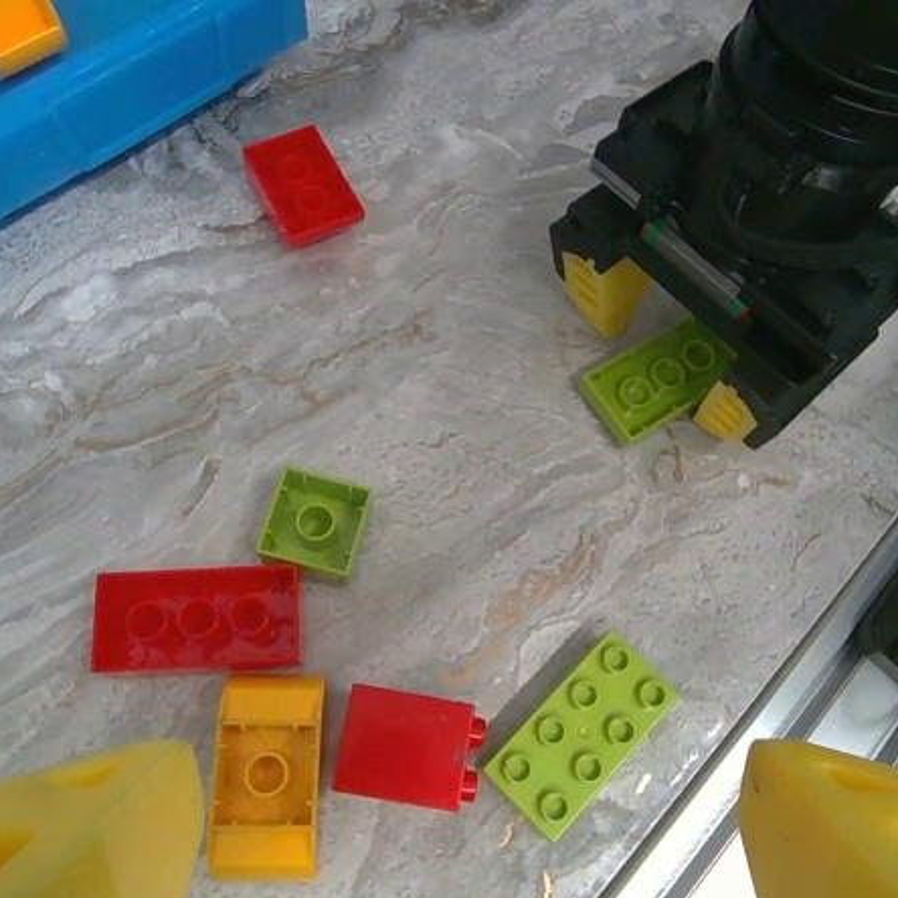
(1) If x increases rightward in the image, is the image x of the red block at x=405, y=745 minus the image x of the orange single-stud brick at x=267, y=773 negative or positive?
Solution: positive
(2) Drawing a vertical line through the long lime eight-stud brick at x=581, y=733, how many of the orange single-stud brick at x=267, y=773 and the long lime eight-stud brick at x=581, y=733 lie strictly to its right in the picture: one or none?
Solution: none
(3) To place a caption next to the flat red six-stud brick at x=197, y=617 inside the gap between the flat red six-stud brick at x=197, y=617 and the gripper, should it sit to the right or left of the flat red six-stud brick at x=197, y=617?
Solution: right
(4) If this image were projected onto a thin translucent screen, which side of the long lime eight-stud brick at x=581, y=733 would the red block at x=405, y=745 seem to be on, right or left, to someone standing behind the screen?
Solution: right
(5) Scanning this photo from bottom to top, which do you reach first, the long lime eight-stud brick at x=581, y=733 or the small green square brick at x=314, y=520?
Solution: the long lime eight-stud brick
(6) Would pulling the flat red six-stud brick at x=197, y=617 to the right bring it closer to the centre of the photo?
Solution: yes
